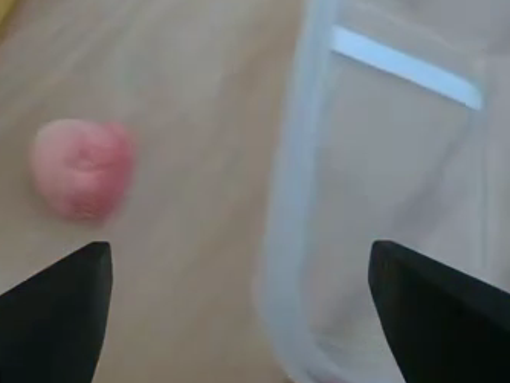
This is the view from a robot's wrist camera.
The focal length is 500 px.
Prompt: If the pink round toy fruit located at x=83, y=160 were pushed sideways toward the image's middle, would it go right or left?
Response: Right

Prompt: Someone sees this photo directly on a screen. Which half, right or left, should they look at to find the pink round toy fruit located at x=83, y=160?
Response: Left

